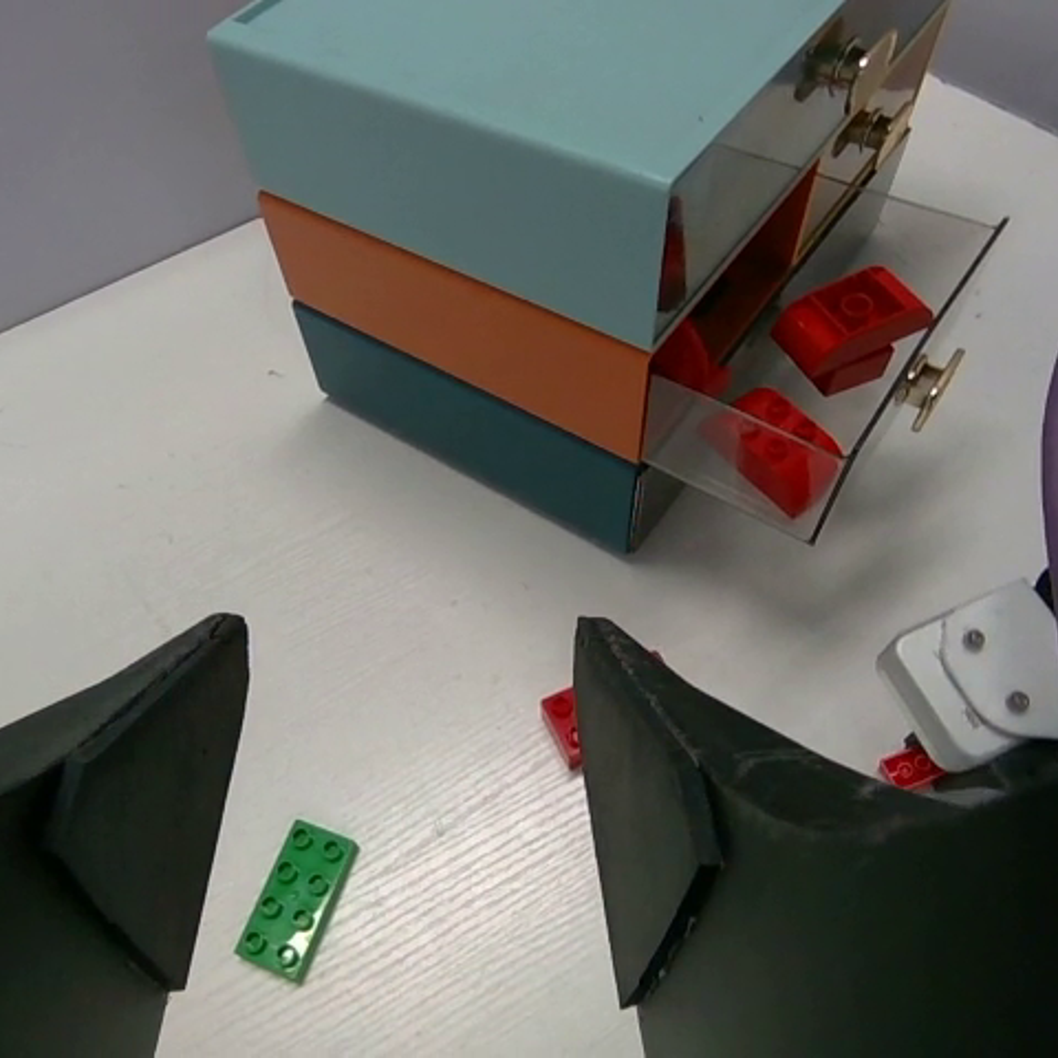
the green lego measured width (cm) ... 3.3
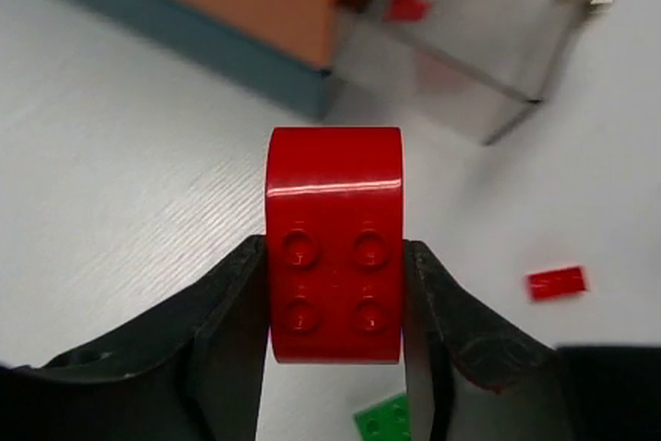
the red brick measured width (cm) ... 3.1
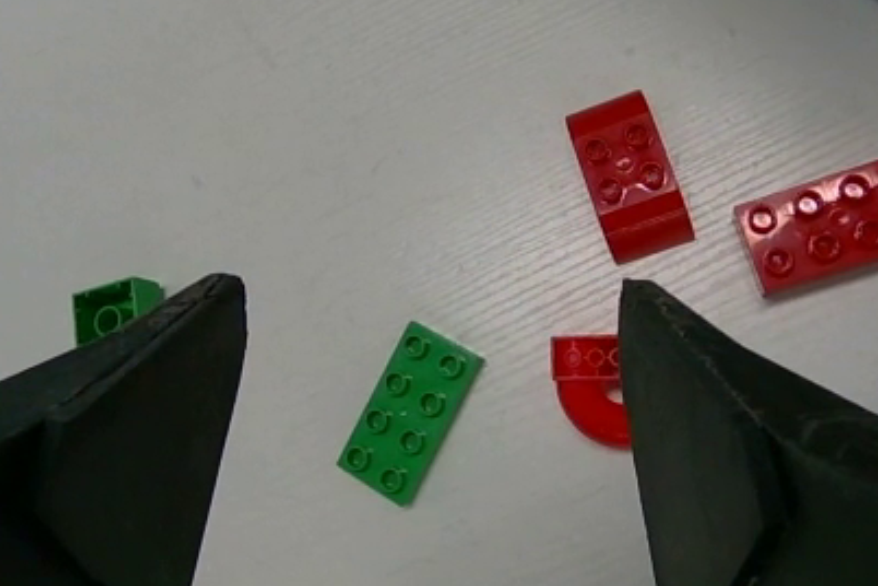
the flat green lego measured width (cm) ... 3.3
